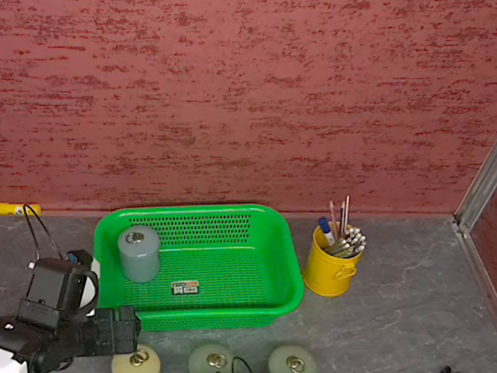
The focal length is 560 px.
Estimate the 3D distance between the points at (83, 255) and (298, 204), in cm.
64.0
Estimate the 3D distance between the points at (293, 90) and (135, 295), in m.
0.484
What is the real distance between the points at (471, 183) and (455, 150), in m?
0.110
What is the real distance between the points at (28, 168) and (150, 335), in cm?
44.4
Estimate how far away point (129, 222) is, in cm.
111.0
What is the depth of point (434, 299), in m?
1.103
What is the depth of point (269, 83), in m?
1.018
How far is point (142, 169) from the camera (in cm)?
118.0
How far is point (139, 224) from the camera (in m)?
1.116
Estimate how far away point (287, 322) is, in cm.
105.8
